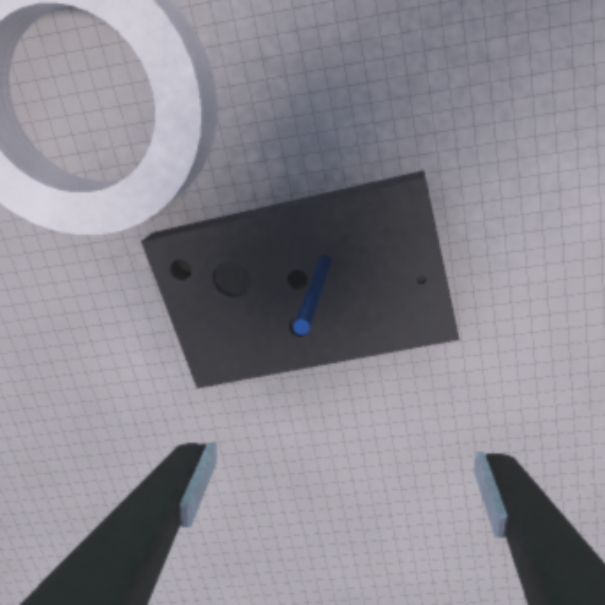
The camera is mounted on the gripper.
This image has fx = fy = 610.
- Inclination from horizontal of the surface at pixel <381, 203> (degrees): 0 degrees
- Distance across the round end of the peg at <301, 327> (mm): 6 mm
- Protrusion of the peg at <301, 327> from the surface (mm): 70 mm
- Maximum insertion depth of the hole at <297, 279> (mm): 8 mm
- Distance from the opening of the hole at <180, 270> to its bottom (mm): 12 mm
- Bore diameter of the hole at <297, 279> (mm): 10 mm
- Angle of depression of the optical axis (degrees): 65 degrees
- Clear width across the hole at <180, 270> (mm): 10 mm
